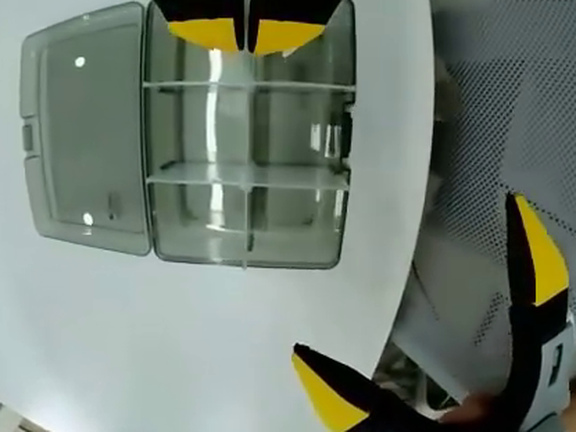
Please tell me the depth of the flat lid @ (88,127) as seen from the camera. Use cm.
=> 15.9 centimetres
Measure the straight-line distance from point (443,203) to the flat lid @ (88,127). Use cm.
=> 29.1 centimetres
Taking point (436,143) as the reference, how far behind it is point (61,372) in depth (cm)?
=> 6.3 centimetres
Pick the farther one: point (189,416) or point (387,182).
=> point (189,416)
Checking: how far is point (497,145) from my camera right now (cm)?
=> 18.5 centimetres
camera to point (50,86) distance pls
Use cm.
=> 14.4 centimetres
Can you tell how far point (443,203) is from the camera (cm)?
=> 23.8 centimetres
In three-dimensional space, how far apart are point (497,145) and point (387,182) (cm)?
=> 10.0 centimetres
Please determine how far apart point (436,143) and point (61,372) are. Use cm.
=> 55.4 centimetres
